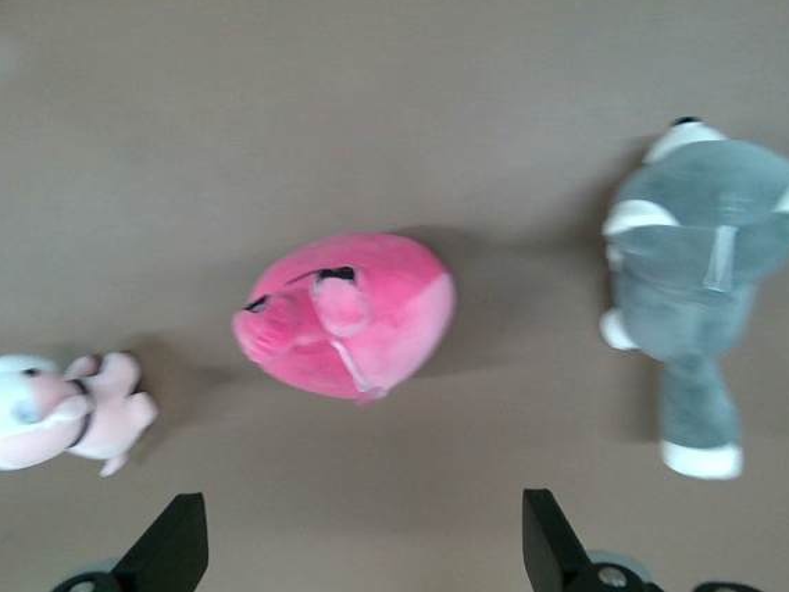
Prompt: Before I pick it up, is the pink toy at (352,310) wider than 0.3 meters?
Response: no

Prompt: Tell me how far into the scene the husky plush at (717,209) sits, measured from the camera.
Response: around 0.330 meters

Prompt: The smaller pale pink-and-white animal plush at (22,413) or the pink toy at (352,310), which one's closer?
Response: the pink toy

